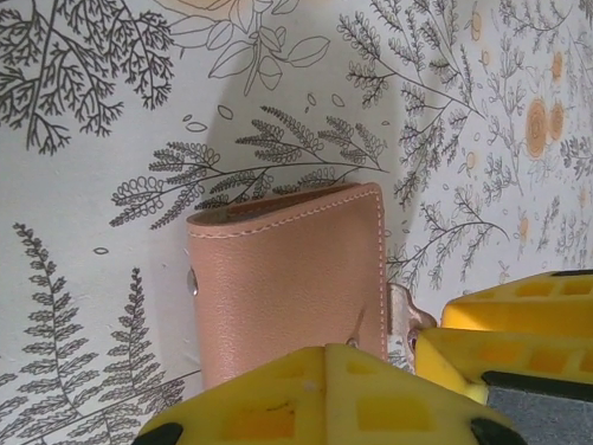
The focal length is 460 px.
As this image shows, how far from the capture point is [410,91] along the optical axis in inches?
7.47

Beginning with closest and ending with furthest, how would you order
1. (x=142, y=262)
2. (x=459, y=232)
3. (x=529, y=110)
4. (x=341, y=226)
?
(x=142, y=262), (x=341, y=226), (x=459, y=232), (x=529, y=110)

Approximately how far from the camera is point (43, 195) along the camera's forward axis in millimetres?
101

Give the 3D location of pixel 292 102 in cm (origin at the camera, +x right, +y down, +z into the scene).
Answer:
(-0.1, -3.8, 14.6)

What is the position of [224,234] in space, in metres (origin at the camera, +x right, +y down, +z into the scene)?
(-0.017, 0.003, 0.112)

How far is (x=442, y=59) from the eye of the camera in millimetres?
205

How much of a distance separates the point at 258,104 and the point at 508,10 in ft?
0.626

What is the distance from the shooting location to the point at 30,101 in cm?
9.6

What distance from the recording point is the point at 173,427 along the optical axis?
0.065 meters

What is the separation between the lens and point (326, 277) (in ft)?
0.454

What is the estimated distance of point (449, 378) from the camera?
0.362ft

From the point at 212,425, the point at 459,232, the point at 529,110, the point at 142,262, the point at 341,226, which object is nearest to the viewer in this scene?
the point at 212,425

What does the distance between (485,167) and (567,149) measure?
0.149m

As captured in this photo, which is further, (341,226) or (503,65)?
(503,65)

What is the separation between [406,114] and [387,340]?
0.092 metres

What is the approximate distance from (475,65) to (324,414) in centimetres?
21.2

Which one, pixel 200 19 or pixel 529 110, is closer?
pixel 200 19

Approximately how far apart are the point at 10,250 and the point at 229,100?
0.065 m

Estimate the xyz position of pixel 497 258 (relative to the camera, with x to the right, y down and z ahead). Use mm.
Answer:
(122, 22, 274)

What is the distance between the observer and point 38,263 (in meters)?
0.102

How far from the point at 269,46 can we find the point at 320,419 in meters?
0.108

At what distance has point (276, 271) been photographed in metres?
0.123

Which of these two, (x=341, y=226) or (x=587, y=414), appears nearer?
(x=587, y=414)
